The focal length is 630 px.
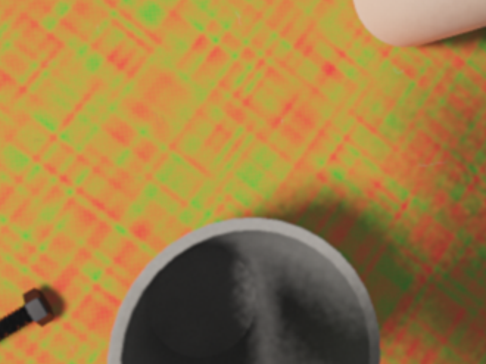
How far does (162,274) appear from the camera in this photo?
25.1 cm

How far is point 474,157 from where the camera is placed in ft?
0.929

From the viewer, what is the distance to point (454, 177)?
11.06 inches

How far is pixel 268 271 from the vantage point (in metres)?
0.231

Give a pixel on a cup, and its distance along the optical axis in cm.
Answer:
(243, 360), 23.9 cm
